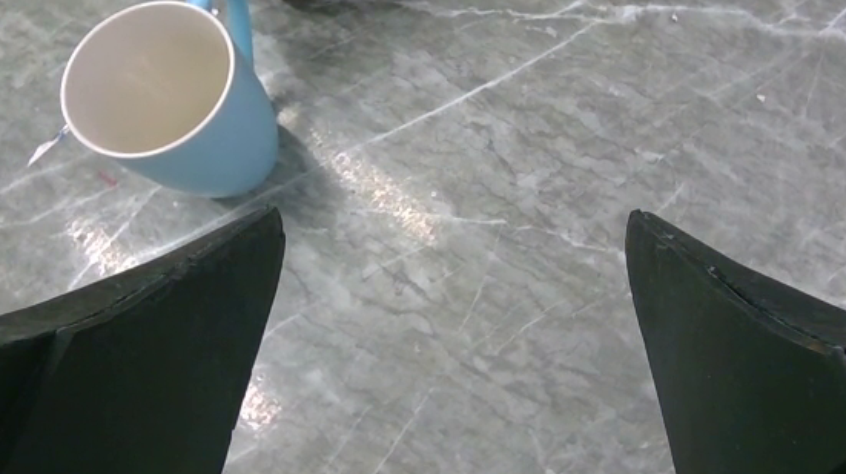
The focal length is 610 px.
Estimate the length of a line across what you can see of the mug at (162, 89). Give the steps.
True size ~ 9.6 cm
Endpoints: (141, 4), (188, 192)
Size in pixels = sqrt((188 - 141)**2 + (192 - 4)**2) = 194 px
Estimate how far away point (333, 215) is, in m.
0.362
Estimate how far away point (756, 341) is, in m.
0.080
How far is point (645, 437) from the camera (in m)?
0.316
